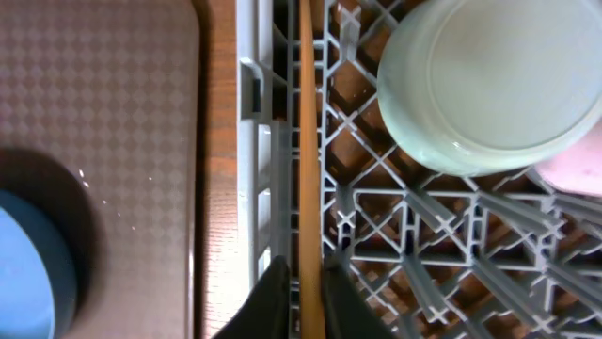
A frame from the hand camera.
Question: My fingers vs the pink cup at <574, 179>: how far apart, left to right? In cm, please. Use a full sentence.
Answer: The left/right displacement of the pink cup at <574, 179> relative to the tool tip is 16.7 centimetres right.

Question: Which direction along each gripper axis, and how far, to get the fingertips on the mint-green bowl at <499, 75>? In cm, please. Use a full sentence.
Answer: In the gripper's own frame, the offset from the fingertips to the mint-green bowl at <499, 75> is 9.6 centimetres right, 5.1 centimetres up and 7.9 centimetres forward.

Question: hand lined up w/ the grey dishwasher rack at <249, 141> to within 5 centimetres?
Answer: Yep.

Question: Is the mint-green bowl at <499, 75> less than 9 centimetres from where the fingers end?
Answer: Nope.

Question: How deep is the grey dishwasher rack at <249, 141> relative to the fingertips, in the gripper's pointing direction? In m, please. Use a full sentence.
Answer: The forward offset of the grey dishwasher rack at <249, 141> from the gripper's fingertips along the tool axis is 0.085 metres.

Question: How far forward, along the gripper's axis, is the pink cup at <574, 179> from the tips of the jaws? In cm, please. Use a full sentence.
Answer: The pink cup at <574, 179> lies ahead of the gripper tips, along the gripper axis, by 9.3 centimetres.

